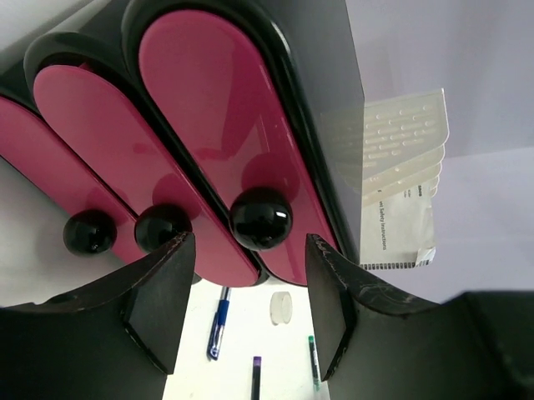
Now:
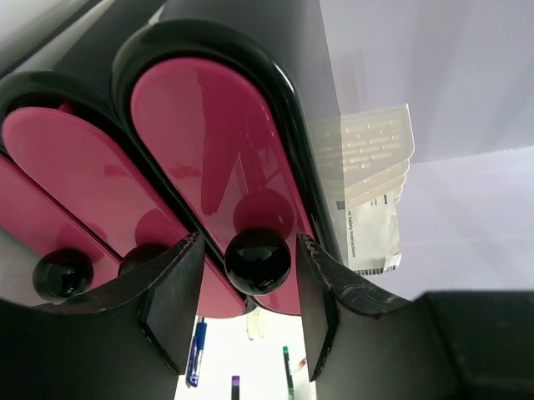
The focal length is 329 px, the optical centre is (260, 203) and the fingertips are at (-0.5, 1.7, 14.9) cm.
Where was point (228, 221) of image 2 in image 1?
[234, 180]
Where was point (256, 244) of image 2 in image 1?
[259, 200]
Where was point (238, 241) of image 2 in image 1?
[242, 198]
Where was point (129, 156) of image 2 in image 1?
[143, 115]
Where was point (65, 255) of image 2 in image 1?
[92, 215]
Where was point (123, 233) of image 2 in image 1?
[143, 195]
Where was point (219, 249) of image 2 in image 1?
[225, 208]
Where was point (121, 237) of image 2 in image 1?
[140, 199]
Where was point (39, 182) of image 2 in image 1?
[67, 142]
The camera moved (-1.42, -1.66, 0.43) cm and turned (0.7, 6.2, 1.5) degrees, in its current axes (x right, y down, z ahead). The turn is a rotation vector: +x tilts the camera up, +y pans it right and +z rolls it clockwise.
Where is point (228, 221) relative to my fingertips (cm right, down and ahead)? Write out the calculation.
Same point in image 1: (234, 180)
Lens distortion: small
With the camera's turn undone = (234, 180) rotated by (-0.7, -6.2, -1.5) degrees = (197, 185)
Shift in y = 185 - 221 = -36 px
Pixels from centre = 185 - 203 = -18 px
Depth = (focal length * move down - pixels from centre * move ahead) / shift = (329 * (-1.66) - (-18) * 0.43) / (-36) = (-546.14 - (-7.74)) / (-36) = -538.4 / (-36) = 15.0 cm
Right of the camera = (x - centre x) * depth / focal length = (228 - 260) * 15.0 / 329 = -1.5 cm
Down from the camera = (y - centre y) * depth / focal length = (221 - 203) * 15.0 / 329 = 0.8 cm
From the fingertips = (right, down, depth) - fingertips = (-1.5, 0.8, 15.0) - (-0.5, 1.7, 14.9) = (-1.0, -0.9, 0.1) cm
Between the fingers? maybe
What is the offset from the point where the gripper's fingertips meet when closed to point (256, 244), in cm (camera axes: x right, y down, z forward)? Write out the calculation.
Same point in image 1: (259, 200)
Lens distortion: small
With the camera's turn undone = (259, 200) rotated by (-0.7, -6.2, -1.5) degrees = (223, 205)
Shift in y = 205 - 244 = -39 px
Pixels from centre = 205 - 203 = 2 px
Depth = (focal length * move down - pixels from centre * move ahead) / shift = (329 * (-1.66) - 2 * 0.43) / (-39) = (-546.14 - 0.86) / (-39) = -547 / (-39) = 14.0 cm
Right of the camera = (x - centre x) * depth / focal length = (256 - 260) * 14.0 / 329 = -0.2 cm
Down from the camera = (y - centre y) * depth / focal length = (244 - 203) * 14.0 / 329 = 1.7 cm
From the fingertips = (right, down, depth) - fingertips = (-0.2, 1.7, 14.0) - (-0.5, 1.7, 14.9) = (0.3, 0.0, -0.9) cm
Between the fingers? yes
